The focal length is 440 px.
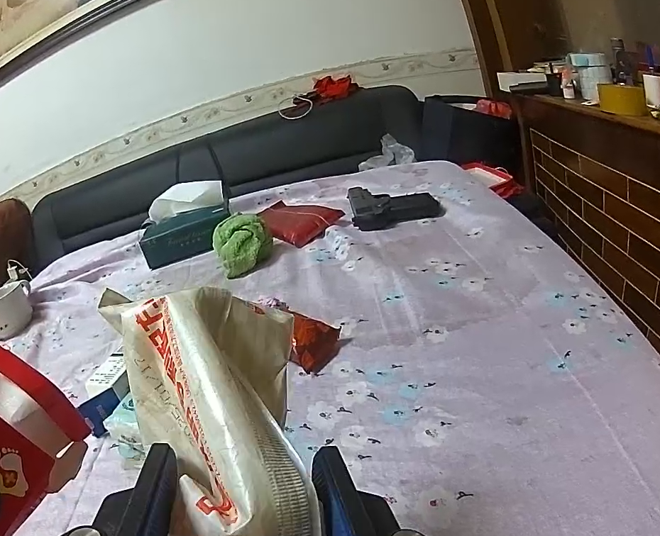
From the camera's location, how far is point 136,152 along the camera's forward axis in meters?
1.80

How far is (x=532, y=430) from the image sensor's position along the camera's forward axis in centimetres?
22.0

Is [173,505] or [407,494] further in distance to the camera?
[407,494]

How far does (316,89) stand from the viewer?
5.467ft

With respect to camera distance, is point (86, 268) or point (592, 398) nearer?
point (592, 398)

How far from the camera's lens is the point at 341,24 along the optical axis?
5.282ft

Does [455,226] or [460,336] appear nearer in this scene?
[460,336]

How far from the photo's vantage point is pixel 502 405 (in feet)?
0.80

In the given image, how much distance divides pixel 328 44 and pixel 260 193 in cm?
120.5

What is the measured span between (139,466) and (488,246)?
384 millimetres

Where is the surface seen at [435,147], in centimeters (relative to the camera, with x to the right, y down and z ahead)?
(35.4, -40.1, 137.2)

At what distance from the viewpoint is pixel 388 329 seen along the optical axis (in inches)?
13.56

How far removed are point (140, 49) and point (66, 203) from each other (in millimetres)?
769

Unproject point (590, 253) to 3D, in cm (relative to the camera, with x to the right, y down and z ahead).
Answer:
(62.1, -6.1, 90.1)

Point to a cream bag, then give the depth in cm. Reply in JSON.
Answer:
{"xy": [223, 413], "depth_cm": 9.8}

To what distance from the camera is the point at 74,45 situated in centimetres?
156.5

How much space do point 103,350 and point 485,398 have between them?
371mm

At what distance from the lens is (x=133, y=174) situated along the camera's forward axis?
1.64 metres
